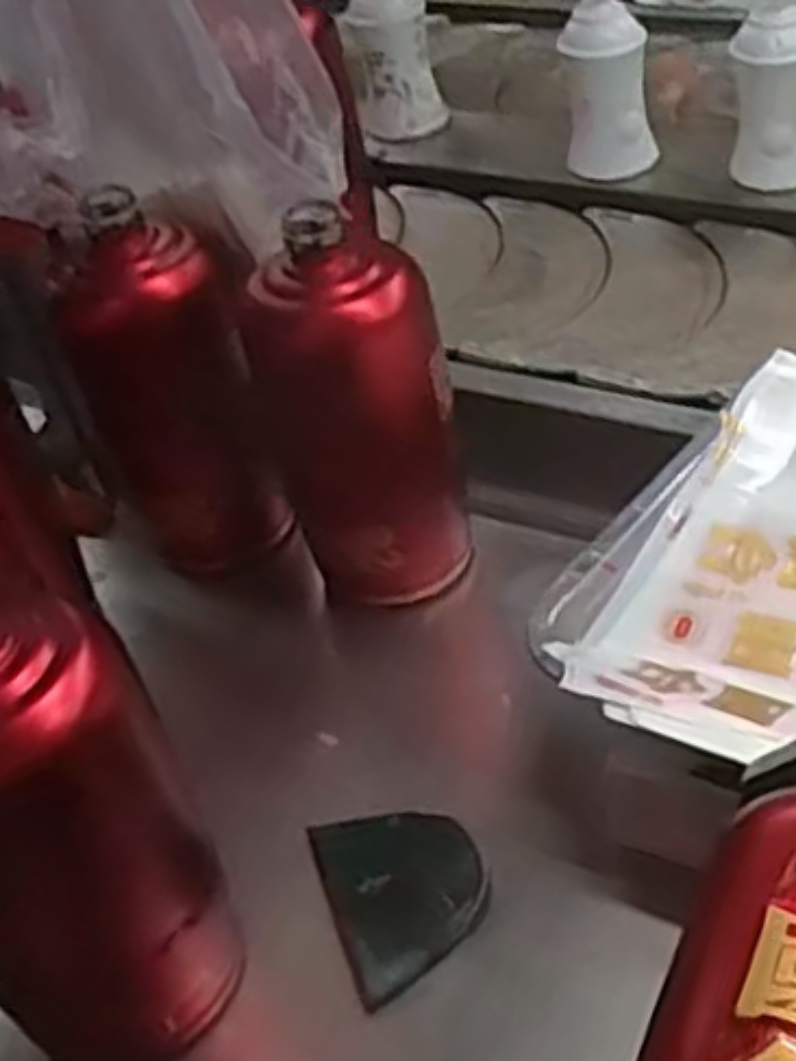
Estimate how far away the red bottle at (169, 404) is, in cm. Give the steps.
Edge pixels: (100, 190), (226, 573)
True span ≈ 19.2 cm
Span in pixels = √((226 − 100)² + (573 − 190)²) = 403 px
Focal length ≈ 1300 px
Distance from the camera = focal length × true span ÷ span in pixels = 1300 × 19.2 ÷ 403 = 61.9 cm
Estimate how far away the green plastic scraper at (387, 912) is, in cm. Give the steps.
Edge pixels: (315, 825), (377, 1011)
True span ≈ 7.4 cm
Span in pixels = √((377 − 315)² + (1011 − 825)²) = 196 px
Distance from the camera = focal length × true span ÷ span in pixels = 1300 × 7.4 ÷ 196 = 49.1 cm
